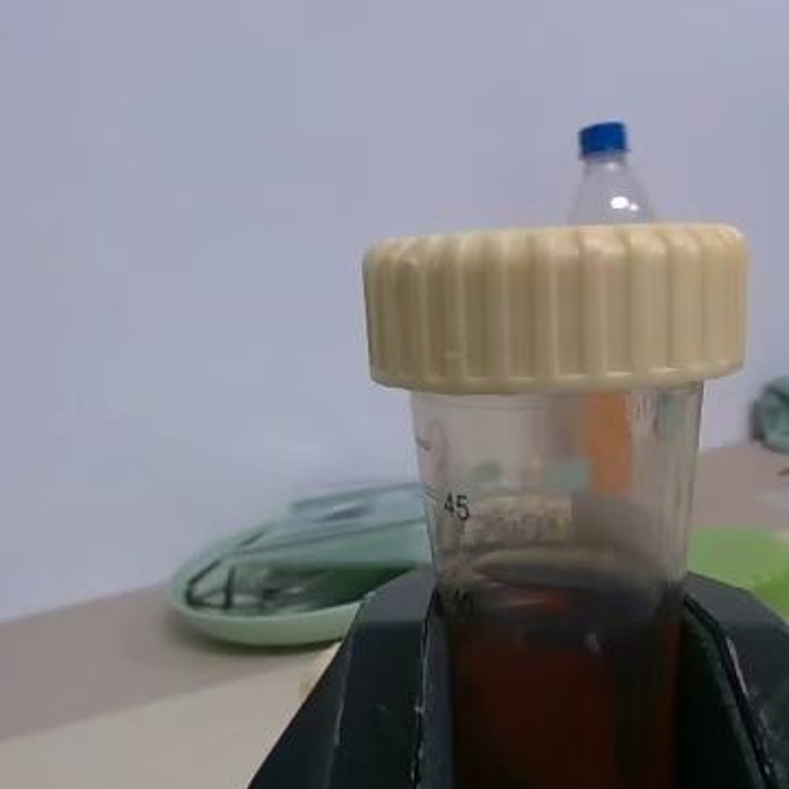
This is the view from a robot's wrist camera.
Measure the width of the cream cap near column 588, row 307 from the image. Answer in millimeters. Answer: Looks like 12 mm.
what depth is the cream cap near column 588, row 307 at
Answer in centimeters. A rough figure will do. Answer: Looks like 7 cm.
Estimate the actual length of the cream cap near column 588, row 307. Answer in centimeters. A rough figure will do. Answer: It measures roughly 3 cm.
